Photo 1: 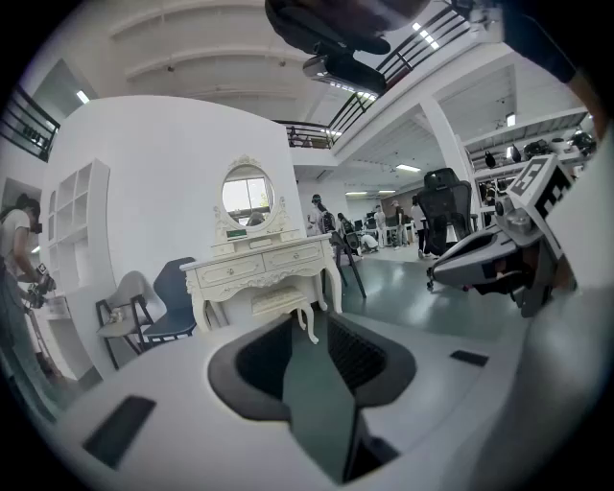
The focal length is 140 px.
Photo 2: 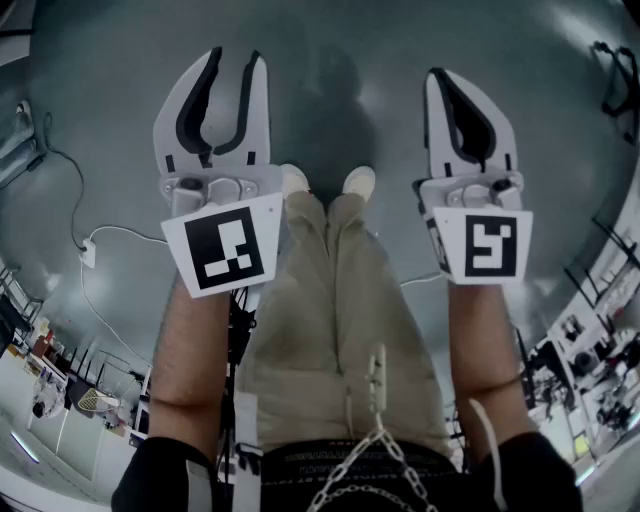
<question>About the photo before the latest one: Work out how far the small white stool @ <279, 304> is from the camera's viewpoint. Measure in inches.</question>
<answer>Estimated at 28.1 in.</answer>
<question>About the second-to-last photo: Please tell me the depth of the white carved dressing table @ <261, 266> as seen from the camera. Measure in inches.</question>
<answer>I'd say 27.9 in.</answer>
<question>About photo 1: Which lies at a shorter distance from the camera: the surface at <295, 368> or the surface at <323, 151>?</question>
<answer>The surface at <295, 368>, it seems.</answer>
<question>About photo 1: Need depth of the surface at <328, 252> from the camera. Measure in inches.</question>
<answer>The surface at <328, 252> sits about 32.7 in away.</answer>
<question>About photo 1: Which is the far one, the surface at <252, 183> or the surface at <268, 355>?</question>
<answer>The surface at <252, 183> lies farther out.</answer>
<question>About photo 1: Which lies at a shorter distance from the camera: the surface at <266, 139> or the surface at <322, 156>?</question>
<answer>The surface at <266, 139>, it seems.</answer>
